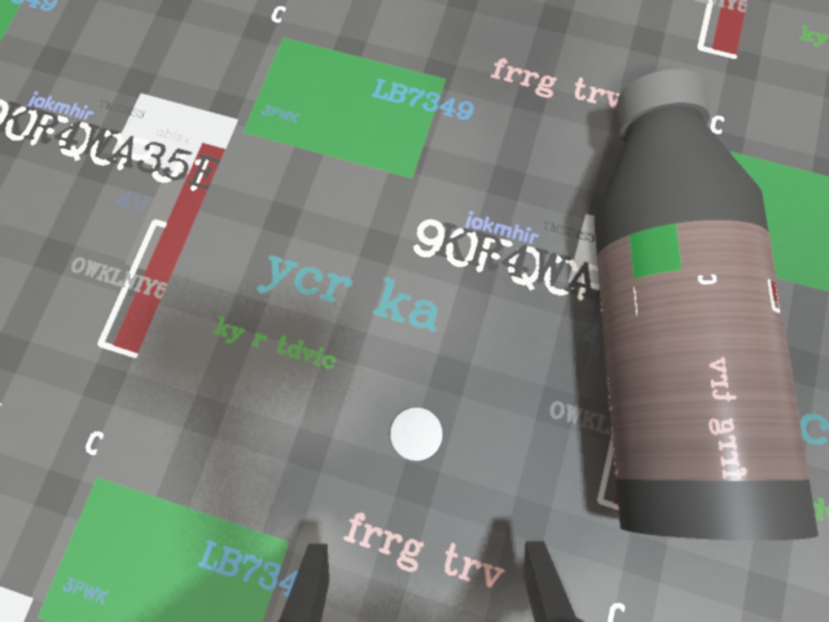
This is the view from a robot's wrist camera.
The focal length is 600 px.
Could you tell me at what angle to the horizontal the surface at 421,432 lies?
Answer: 0 deg
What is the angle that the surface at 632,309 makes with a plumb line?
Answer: 32 deg
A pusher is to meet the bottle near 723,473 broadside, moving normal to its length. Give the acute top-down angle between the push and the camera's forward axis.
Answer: 90 deg
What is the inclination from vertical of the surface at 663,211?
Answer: 60 deg
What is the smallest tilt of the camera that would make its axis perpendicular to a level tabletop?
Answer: 15 deg
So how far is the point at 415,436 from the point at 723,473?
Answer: 9.8 cm
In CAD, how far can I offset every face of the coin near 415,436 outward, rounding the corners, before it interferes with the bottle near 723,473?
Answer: 5.8 cm
